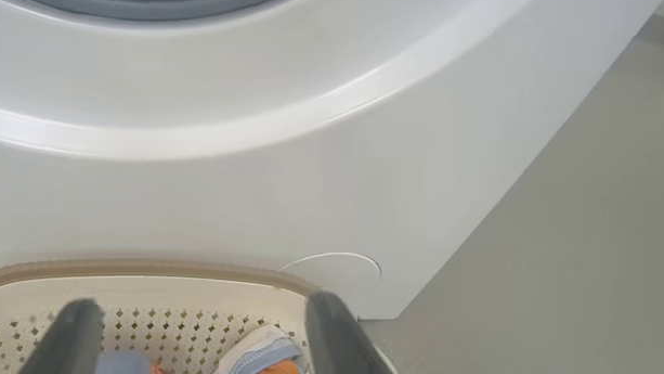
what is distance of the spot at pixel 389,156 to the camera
37 centimetres.
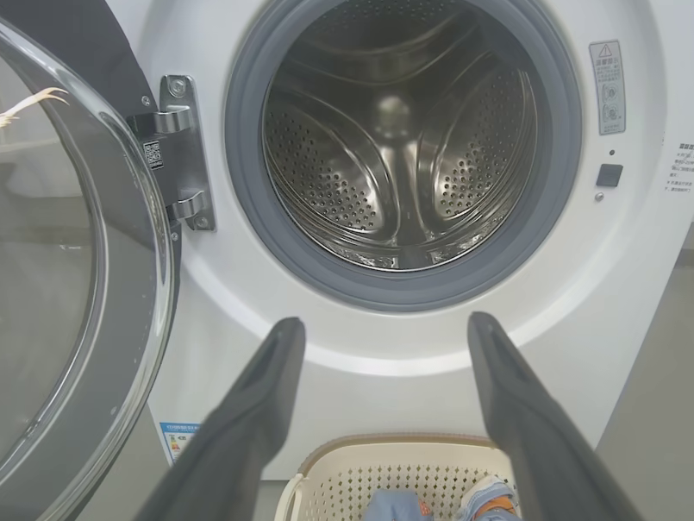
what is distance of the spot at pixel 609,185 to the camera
40 centimetres.
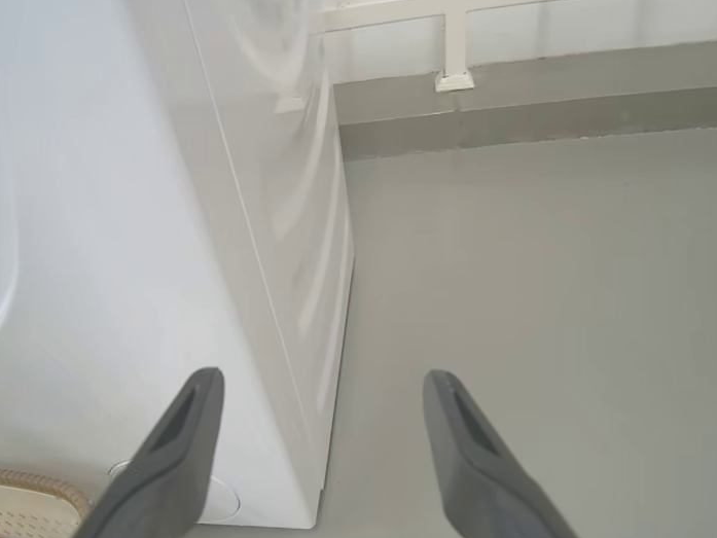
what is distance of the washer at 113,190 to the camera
22 centimetres.
